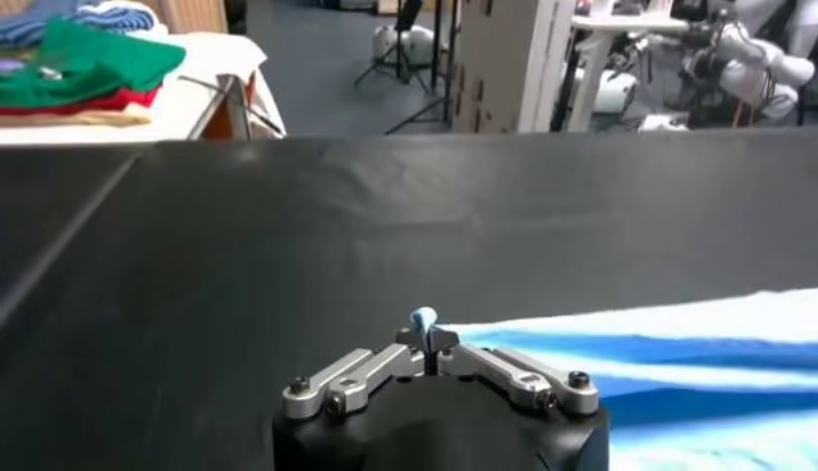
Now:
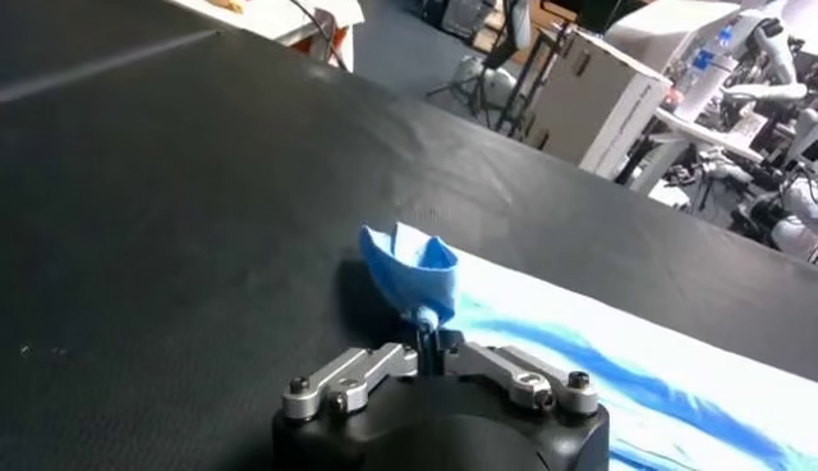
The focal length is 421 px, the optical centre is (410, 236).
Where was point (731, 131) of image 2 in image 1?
[649, 8]
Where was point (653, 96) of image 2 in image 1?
[565, 10]
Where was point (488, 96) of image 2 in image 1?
[413, 59]
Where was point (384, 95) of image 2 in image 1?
[314, 147]
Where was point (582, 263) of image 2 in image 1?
[550, 240]
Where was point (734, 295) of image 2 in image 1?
[696, 200]
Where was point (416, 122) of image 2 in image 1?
[354, 163]
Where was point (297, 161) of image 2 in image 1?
[263, 267]
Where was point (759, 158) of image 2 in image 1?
[683, 24]
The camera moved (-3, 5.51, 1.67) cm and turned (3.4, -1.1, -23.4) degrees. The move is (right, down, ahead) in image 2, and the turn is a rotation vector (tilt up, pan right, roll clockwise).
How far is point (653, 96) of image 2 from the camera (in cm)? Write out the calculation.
Match in image 1: (565, 10)
Lens distortion: small
Corrected for the turn = (565, 10) rotated by (-3.4, 1.1, 23.4) degrees = (641, 118)
Parallax in y = 118 - 96 = 22 px
Pixels from centre = 118 - 236 = -118 px
Depth = (focal length × move down - pixels from centre × move ahead) / parallax = (421 × 5.51 - (-118) × 1.67) / 22 = (2319.71 - (-197.06)) / 22 = 2516.77 / 22 = 114.4 cm
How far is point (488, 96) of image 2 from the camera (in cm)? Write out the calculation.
Match in image 1: (413, 59)
Lens distortion: small
Corrected for the turn = (413, 59) rotated by (-3.4, 1.1, 23.4) degrees = (484, 104)
Parallax in y = 104 - 96 = 8 px, too small to triangulate
Estimated depth ≈ 347.9 cm
